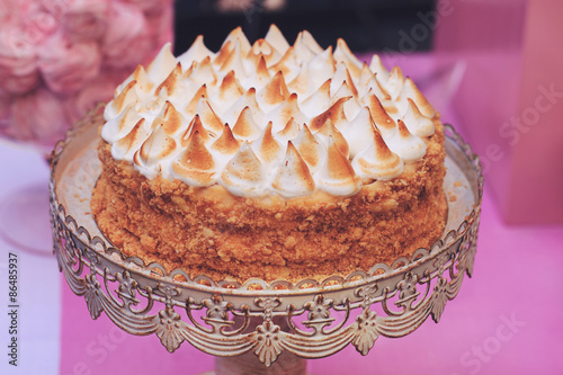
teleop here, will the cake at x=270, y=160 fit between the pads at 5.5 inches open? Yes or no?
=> No.
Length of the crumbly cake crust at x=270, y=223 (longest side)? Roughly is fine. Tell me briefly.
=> The object referred to as the crumbly cake crust at x=270, y=223 is roughly 9 inches long.
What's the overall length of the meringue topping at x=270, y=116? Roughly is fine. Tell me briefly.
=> The maximum extent of the meringue topping at x=270, y=116 is roughly 9 inches.
